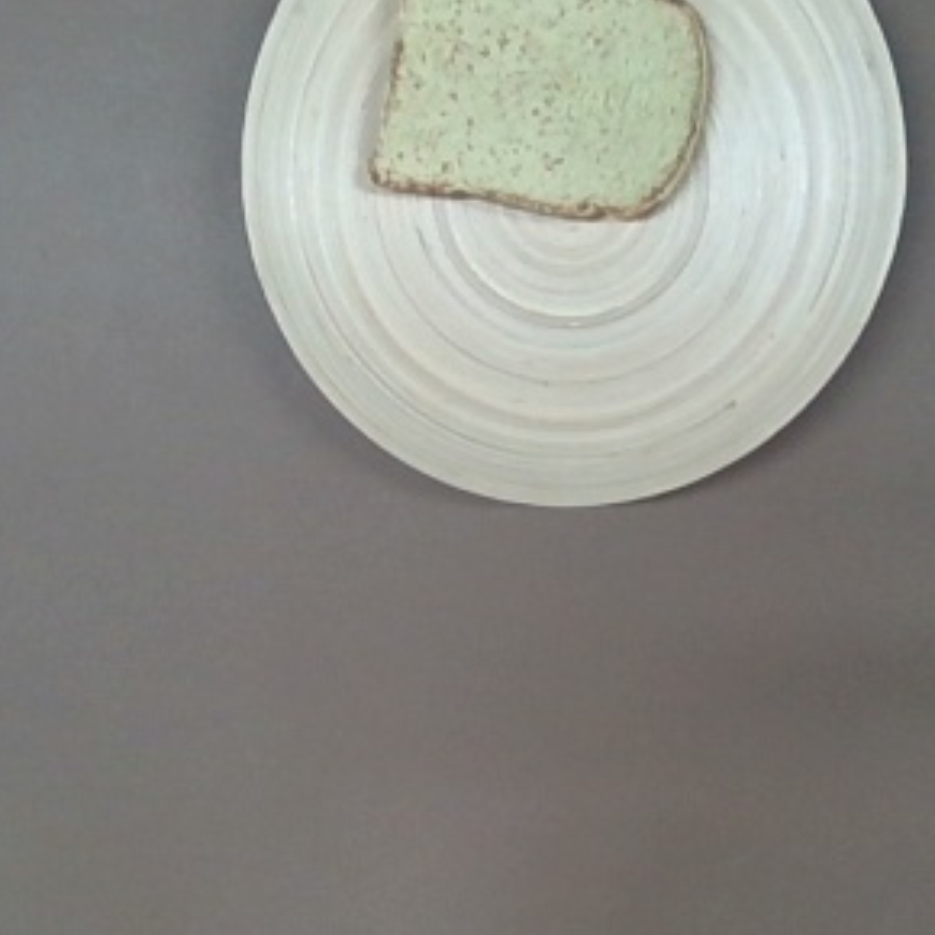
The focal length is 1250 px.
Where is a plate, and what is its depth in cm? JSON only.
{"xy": [533, 359], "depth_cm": 60.7}
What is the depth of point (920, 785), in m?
0.65
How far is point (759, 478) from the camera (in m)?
0.63
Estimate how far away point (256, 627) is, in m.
0.66
